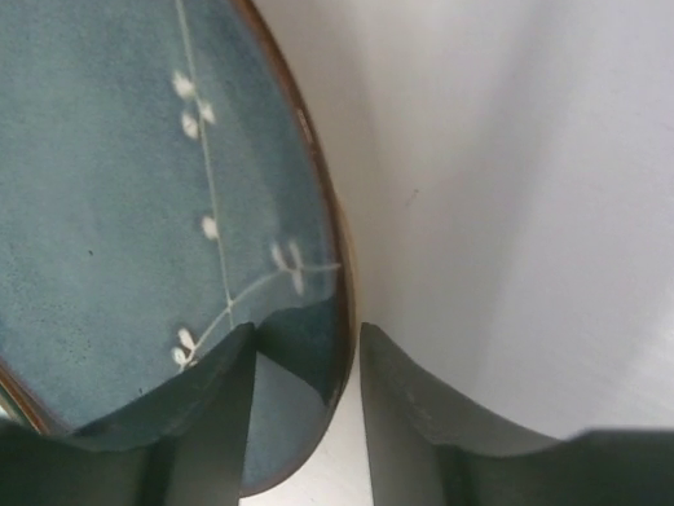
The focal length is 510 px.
Report the depth value at the point at column 153, row 180. Answer in a sentence.
=> The camera sees the point at column 153, row 180 at a depth of 15.1 cm.
Which has the larger depth value, the point at column 584, row 199 or the point at column 366, row 278? Answer in a sentence.
=> Between the point at column 584, row 199 and the point at column 366, row 278, the object deeper in the scene is the point at column 366, row 278.
In this picture, how far from the camera is the point at column 384, row 79? Answer in a sentence.
=> The z-distance from the camera to the point at column 384, row 79 is 12.9 cm.
If you measured from the camera, how much farther would the point at column 31, row 108 be than the point at column 239, row 75? Answer in a sentence.
=> The point at column 31, row 108 is more remote from the camera than the point at column 239, row 75 by 4.6 cm.
Depth of the point at column 481, row 47 from the viewer? Answer in a sentence.
=> By my estimate, the point at column 481, row 47 is 11.6 cm from the camera.
